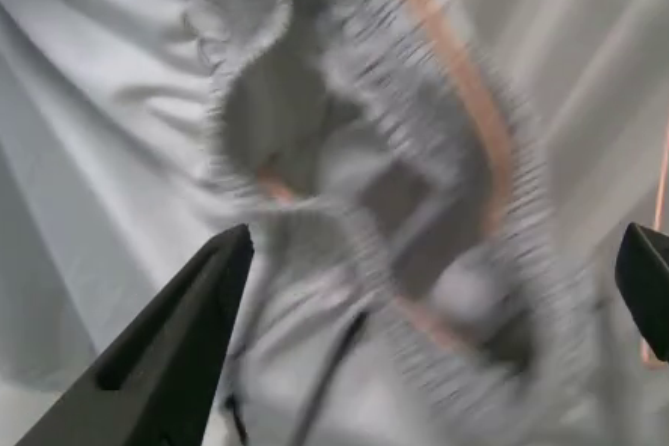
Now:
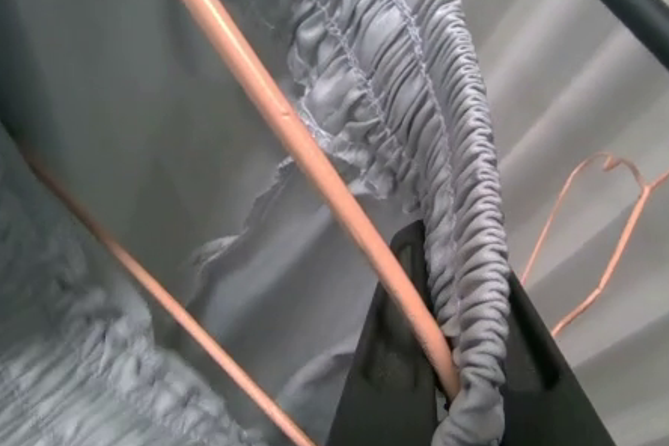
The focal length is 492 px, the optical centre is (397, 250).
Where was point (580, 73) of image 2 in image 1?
out of view
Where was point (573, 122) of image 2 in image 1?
[654, 18]
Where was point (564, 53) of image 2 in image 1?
out of view
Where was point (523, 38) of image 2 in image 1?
out of view
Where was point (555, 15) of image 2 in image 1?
out of view
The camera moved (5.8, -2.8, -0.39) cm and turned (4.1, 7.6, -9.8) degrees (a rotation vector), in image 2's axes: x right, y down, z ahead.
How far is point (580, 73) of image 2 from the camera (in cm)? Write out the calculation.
Same point in image 1: out of view, so can't triangulate
Estimated depth ≈ 98.9 cm
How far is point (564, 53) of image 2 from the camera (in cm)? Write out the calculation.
Same point in image 1: out of view, so can't triangulate
Estimated depth ≈ 100.8 cm
